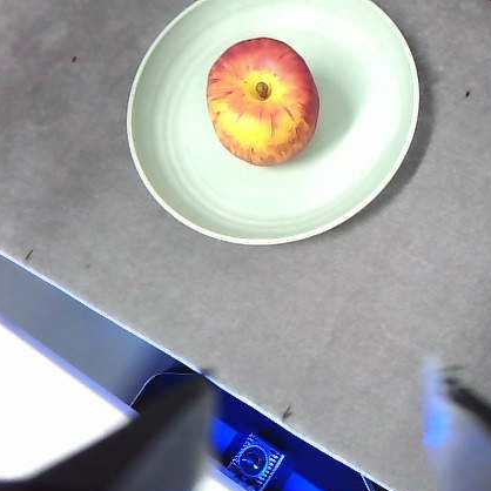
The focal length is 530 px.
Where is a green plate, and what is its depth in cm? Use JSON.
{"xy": [355, 52], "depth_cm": 38.1}
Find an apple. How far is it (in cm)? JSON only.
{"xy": [263, 102], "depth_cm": 31.3}
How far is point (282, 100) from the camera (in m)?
0.314
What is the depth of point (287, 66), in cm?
31.4
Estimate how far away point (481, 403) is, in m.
0.110
